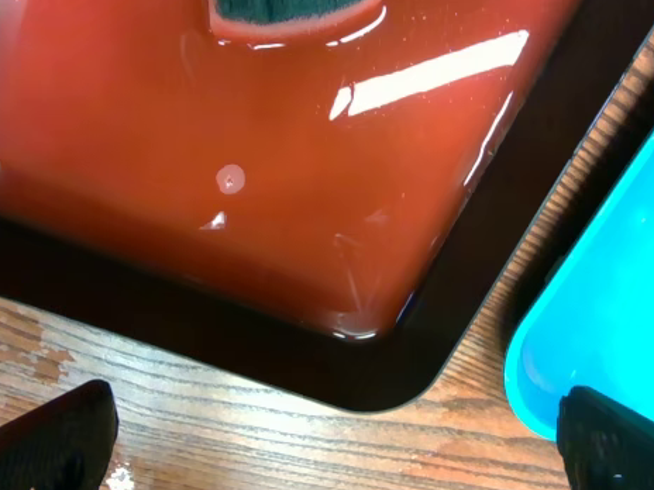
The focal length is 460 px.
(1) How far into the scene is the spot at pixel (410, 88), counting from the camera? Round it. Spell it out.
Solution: sixteen centimetres
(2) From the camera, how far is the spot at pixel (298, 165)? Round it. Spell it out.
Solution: seventeen centimetres
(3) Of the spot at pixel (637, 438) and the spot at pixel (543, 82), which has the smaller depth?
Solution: the spot at pixel (637, 438)
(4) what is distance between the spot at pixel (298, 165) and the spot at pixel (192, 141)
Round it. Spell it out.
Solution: four centimetres
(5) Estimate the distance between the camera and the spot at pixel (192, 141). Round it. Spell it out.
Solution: sixteen centimetres
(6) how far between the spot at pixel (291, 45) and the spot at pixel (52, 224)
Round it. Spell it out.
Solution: ten centimetres
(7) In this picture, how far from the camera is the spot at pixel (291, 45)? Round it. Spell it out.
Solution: fifteen centimetres
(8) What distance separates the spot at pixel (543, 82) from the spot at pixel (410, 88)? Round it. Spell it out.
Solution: five centimetres
